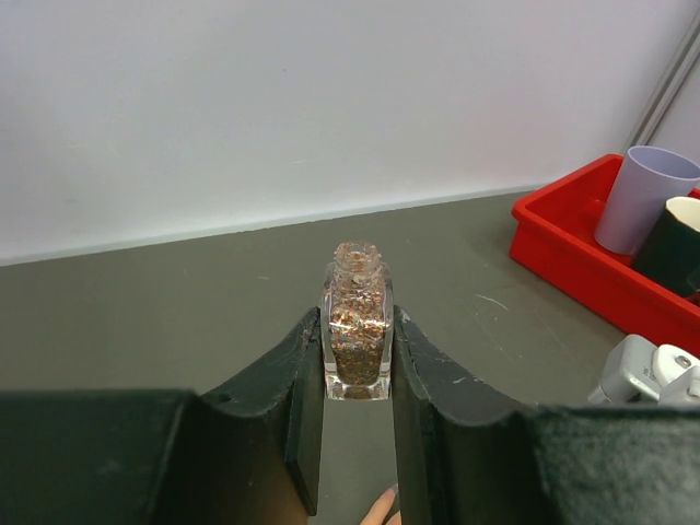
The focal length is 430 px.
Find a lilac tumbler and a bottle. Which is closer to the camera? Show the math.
Lilac tumbler: pixel (654, 175), depth: about 50.5 cm
Bottle: pixel (358, 295), depth: about 12.1 cm
Depths: 12.1 < 50.5
Closer: bottle
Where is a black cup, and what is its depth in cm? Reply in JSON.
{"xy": [667, 257], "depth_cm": 47.5}
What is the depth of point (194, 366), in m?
0.390
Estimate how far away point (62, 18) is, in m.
0.380
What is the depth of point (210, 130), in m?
0.493
